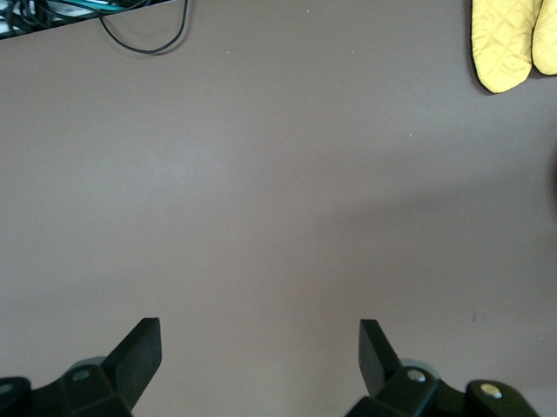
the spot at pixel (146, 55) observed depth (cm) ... 59
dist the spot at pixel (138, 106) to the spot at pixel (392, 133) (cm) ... 46
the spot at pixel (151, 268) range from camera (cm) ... 65
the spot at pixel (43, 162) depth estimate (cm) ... 62
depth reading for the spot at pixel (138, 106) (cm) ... 60
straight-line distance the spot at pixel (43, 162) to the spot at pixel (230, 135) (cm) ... 35
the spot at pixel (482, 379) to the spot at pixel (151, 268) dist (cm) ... 70
